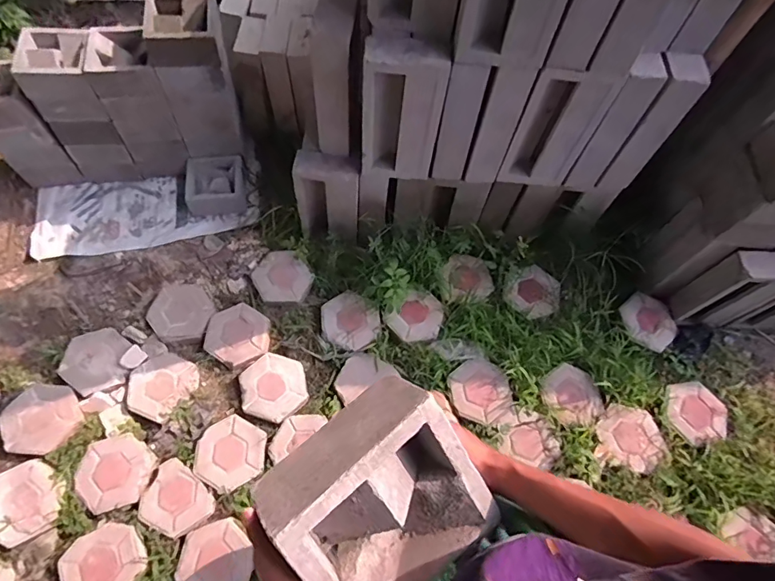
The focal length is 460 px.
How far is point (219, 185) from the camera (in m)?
1.719
